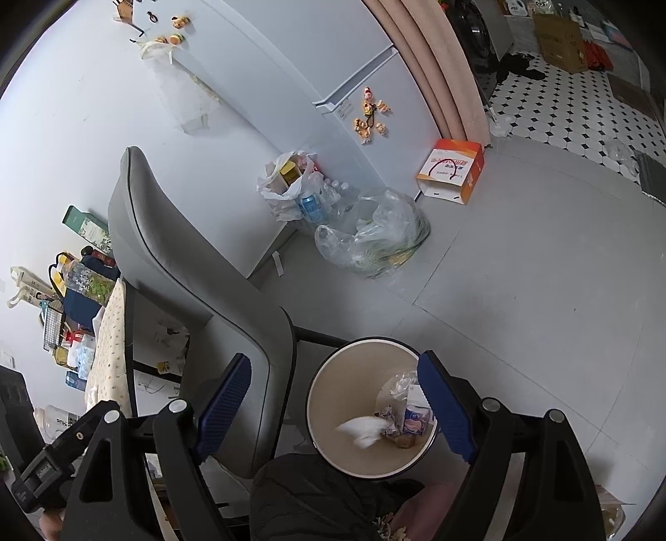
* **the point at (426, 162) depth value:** 90.8 centimetres.
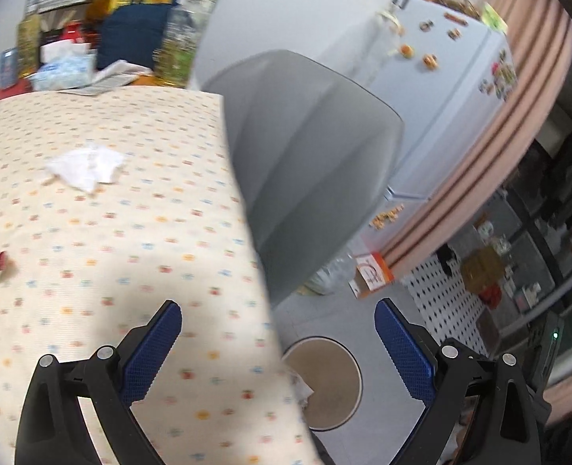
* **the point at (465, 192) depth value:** 98.4 centimetres.
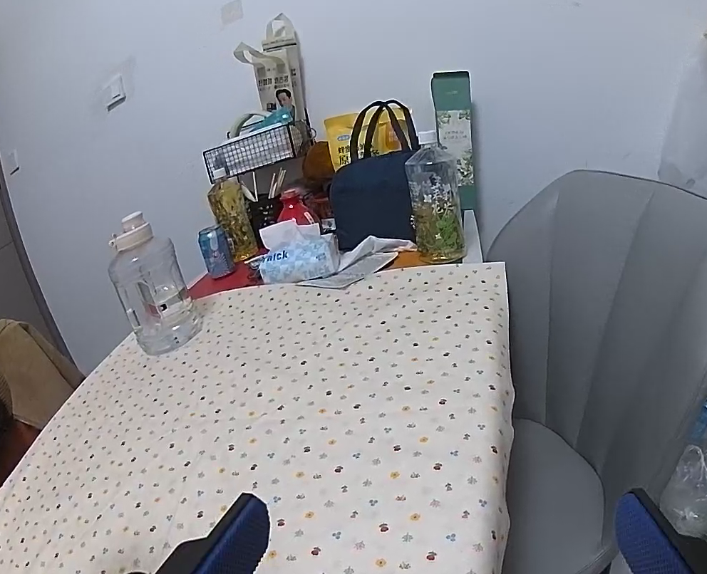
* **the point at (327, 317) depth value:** 64.8 centimetres.
